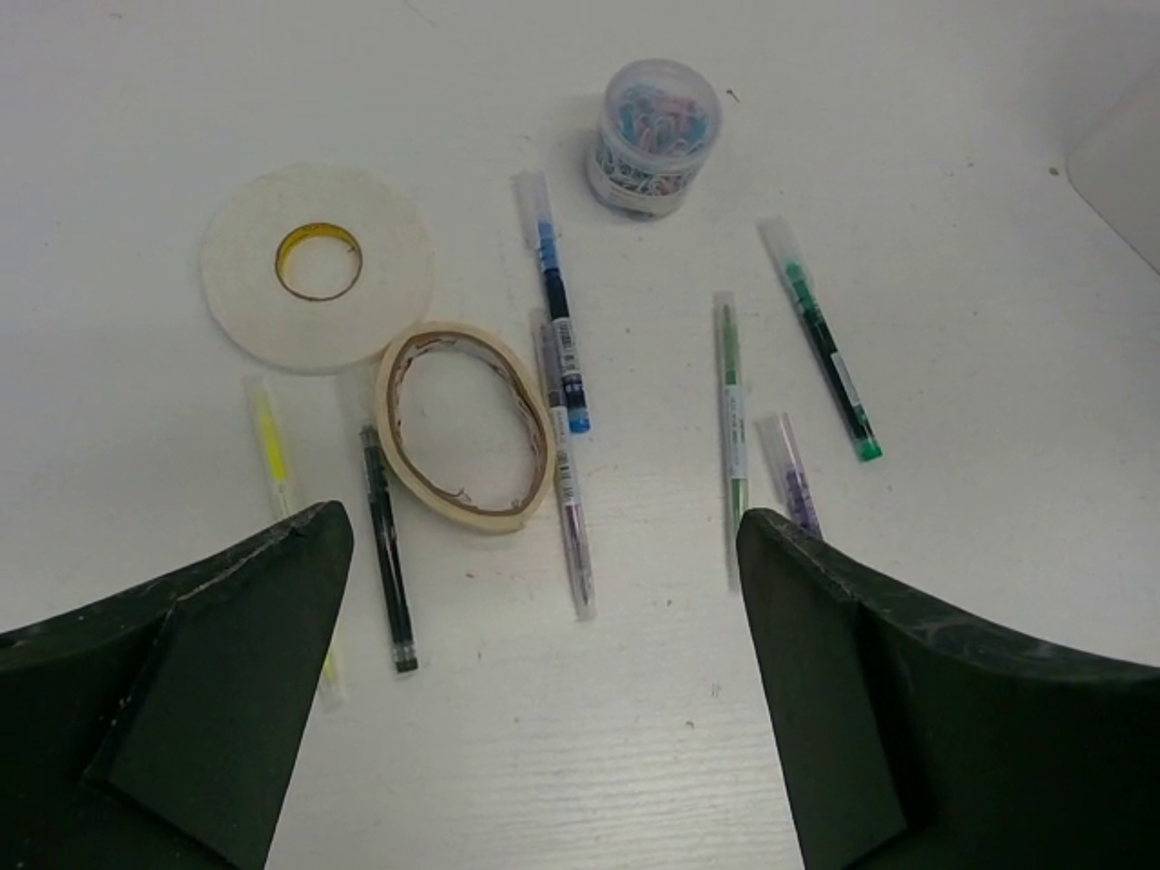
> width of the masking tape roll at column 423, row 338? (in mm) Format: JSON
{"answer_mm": 79}
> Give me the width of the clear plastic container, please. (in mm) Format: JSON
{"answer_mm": 54}
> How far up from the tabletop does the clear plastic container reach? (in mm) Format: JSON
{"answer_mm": 52}
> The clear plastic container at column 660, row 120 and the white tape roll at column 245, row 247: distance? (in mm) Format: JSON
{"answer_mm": 210}
